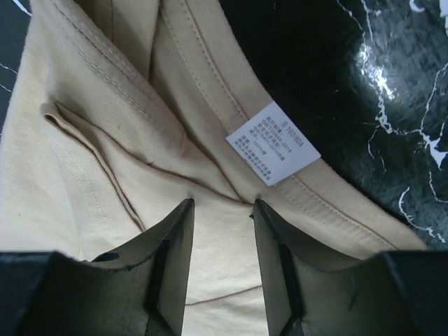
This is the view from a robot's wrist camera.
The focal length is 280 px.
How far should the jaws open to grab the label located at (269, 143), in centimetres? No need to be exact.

3 cm

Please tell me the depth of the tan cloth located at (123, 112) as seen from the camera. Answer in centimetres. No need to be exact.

12 cm

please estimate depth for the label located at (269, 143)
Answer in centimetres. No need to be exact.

12 cm

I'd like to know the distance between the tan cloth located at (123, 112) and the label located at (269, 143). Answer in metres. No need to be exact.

0.07 m

